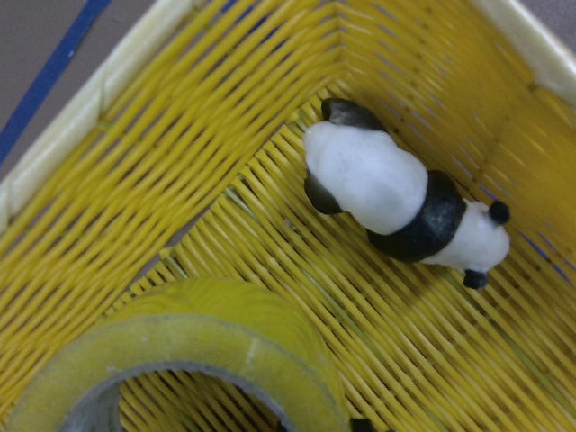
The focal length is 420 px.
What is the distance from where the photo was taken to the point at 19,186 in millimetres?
132

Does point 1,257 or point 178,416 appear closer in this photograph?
point 1,257

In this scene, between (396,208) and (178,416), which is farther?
(178,416)

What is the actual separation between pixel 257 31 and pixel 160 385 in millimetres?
164

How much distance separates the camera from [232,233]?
0.19 meters

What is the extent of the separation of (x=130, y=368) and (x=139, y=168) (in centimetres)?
7.5

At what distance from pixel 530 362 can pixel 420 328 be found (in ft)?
0.15

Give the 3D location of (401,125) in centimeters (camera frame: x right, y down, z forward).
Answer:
(4.9, -3.8, 17.7)

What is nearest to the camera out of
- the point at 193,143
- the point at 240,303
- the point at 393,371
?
the point at 240,303

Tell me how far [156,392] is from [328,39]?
0.587 feet

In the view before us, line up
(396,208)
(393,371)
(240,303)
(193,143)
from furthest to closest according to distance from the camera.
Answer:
1. (393,371)
2. (193,143)
3. (396,208)
4. (240,303)

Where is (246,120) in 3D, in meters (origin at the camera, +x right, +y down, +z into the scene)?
(-0.017, -0.039, 0.170)

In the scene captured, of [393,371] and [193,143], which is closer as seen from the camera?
[193,143]

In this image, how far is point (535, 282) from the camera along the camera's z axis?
6.75 inches

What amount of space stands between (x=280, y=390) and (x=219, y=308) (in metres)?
0.03

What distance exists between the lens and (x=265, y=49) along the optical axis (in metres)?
0.15

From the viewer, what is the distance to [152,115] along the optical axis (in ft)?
0.46

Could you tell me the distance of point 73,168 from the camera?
0.449 ft

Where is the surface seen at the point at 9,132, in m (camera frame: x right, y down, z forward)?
(-0.143, -0.042, 0.212)

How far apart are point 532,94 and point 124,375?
0.440 feet

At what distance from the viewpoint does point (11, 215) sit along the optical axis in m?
0.14

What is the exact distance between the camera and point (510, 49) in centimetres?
11.5

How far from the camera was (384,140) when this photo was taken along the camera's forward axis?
0.479ft
